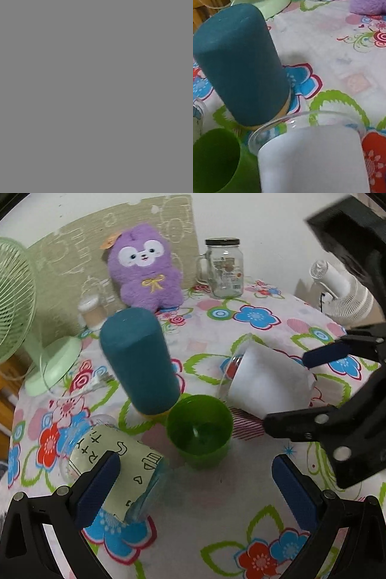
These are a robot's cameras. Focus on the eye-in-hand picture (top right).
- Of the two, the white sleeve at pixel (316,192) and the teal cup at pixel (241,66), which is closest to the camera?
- The white sleeve is the nearer one.
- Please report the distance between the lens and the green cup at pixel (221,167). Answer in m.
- Maybe 0.173 meters.
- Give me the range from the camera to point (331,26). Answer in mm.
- Depth: 307 millimeters.
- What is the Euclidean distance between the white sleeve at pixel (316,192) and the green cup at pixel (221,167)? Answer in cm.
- Just about 11.4 centimeters.
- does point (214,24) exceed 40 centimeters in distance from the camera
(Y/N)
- N
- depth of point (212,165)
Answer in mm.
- It's about 166 millimeters away.
